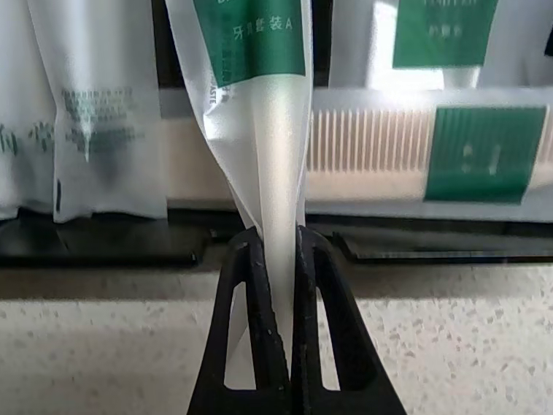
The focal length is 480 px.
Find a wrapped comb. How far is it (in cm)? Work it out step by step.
Location: (450, 155)
Edge pixels: (481, 218), (483, 87)
Apparent span = sqrt((483 - 481)**2 + (218 - 87)**2) = 131 px
True span ~ 3.8 cm
Distance from the camera = focal length * true span / apparent span = 480 * 3.8 / 131 = 13.9 cm
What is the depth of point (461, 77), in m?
0.141
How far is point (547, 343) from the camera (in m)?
0.205
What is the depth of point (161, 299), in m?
0.199
